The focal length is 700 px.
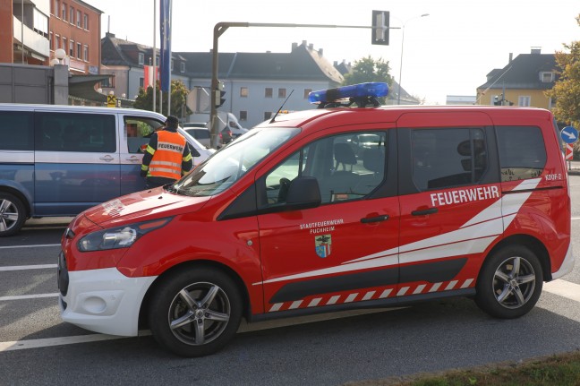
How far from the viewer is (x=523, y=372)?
14.9 feet

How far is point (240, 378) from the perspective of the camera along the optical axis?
462 cm

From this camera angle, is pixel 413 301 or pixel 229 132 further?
pixel 229 132

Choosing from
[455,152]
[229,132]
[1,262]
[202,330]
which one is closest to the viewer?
[202,330]

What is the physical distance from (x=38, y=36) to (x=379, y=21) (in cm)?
2433

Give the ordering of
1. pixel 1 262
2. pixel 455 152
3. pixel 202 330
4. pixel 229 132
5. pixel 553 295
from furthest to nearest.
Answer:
pixel 229 132 > pixel 1 262 > pixel 553 295 > pixel 455 152 > pixel 202 330

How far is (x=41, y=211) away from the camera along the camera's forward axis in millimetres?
10297

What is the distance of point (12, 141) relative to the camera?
1011cm

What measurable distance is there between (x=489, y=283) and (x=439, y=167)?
108 cm

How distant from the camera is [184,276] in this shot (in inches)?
191

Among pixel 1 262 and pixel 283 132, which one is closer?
pixel 283 132

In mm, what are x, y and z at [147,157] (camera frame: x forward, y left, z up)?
(10000, 2035, 510)

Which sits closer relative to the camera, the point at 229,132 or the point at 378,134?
the point at 378,134

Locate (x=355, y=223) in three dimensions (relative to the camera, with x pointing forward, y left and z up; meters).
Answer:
(5.32, -0.50, -0.23)

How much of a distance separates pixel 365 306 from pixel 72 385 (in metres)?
2.23

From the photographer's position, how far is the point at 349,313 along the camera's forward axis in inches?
245

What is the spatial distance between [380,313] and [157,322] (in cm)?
221

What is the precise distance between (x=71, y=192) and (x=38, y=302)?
13.4ft

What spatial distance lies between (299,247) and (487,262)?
5.79 ft

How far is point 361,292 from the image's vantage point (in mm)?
5406

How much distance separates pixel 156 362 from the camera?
193 inches

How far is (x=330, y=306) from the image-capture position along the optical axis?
5332 millimetres

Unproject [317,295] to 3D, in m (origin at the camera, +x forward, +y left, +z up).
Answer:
(5.25, -0.20, -0.76)
